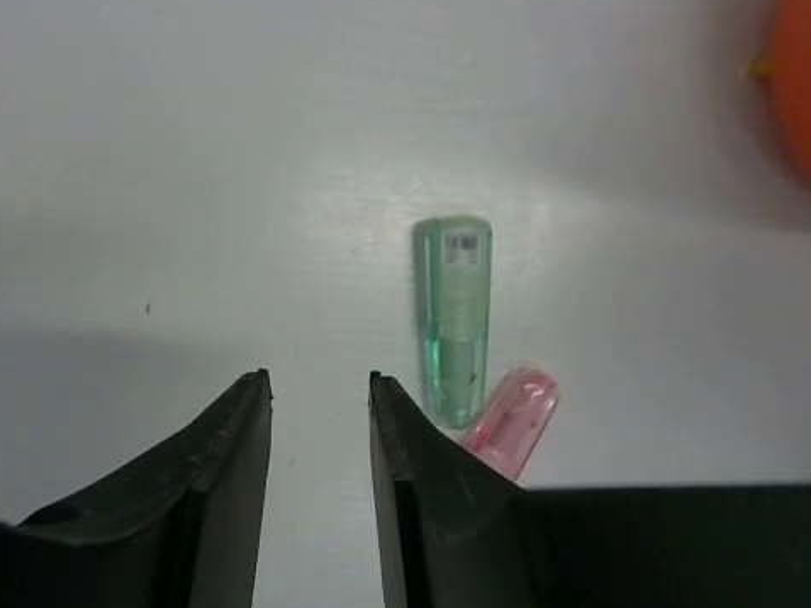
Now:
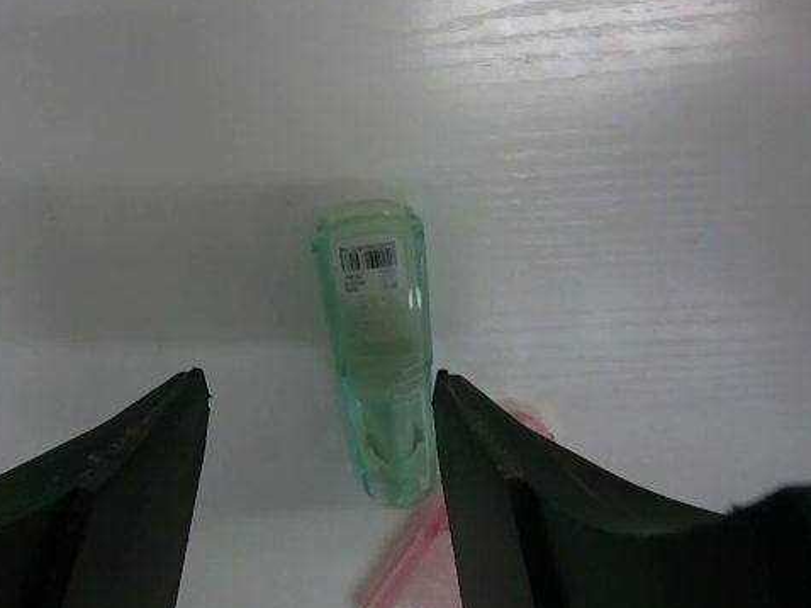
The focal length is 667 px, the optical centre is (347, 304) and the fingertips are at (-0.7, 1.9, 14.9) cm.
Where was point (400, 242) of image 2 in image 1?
[480, 236]
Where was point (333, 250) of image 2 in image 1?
[442, 235]
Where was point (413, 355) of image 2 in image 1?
[478, 311]
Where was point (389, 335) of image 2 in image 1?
[467, 294]
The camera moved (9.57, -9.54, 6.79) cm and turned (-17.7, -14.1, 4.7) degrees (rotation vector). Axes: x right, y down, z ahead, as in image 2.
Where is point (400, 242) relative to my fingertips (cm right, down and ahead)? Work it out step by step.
Same point in image 1: (480, 236)
Lens distortion: small
Corrected for the turn = (480, 236) rotated by (17.7, 14.1, -4.7) degrees = (670, -25)
Disparity in x = 670 - 400 = 270 px
Pixels from centre = 670 - 347 = 323 px
Depth = (focal length · move right - pixels from centre · move ahead) / disparity = (667 · 9.57 - 323 · 6.79) / 270 = (6383.19 - 2193.17) / 270 = 4190.02 / 270 = 15.5 cm
Right of the camera = (x - centre x) · depth / focal length = (400 - 347) · 15.5 / 667 = 1.2 cm
Down from the camera = (y - centre y) · depth / focal length = (242 - 304) · 15.5 / 667 = -1.4 cm
From the fingertips = (right, down, depth) - fingertips = (1.2, -1.4, 15.5) - (-0.7, 1.9, 14.9) = (1.9, -3.3, 0.6) cm
If I closed now, would that point be between the fingertips? no
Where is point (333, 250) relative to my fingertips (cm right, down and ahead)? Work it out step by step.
Same point in image 1: (442, 235)
Lens distortion: small
Corrected for the turn = (442, 235) rotated by (17.7, 14.1, -4.7) degrees = (621, -19)
Disparity in x = 621 - 333 = 288 px
Pixels from centre = 621 - 347 = 274 px
Depth = (focal length · move right - pixels from centre · move ahead) / disparity = (667 · 9.57 - 274 · 6.79) / 288 = (6383.19 - 1860.46) / 288 = 4522.73 / 288 = 15.7 cm
Right of the camera = (x - centre x) · depth / focal length = (333 - 347) · 15.7 / 667 = -0.3 cm
Down from the camera = (y - centre y) · depth / focal length = (250 - 304) · 15.7 / 667 = -1.3 cm
From the fingertips = (right, down, depth) - fingertips = (-0.3, -1.3, 15.7) - (-0.7, 1.9, 14.9) = (0.4, -3.2, 0.8) cm
If I closed now, would that point be between the fingertips? no
